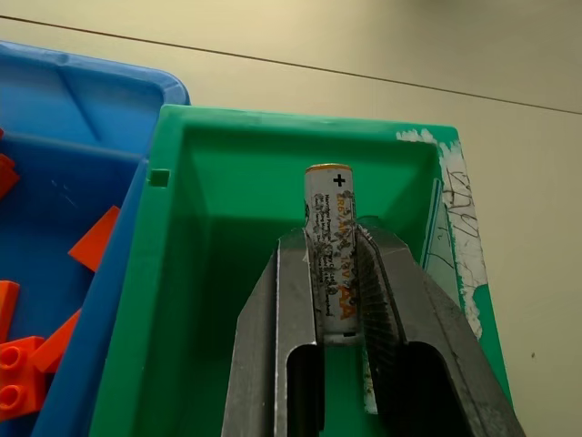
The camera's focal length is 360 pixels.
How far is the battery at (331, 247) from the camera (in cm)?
9.3
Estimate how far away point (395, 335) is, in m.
0.060
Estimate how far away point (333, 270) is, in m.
0.089
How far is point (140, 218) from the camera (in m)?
0.110
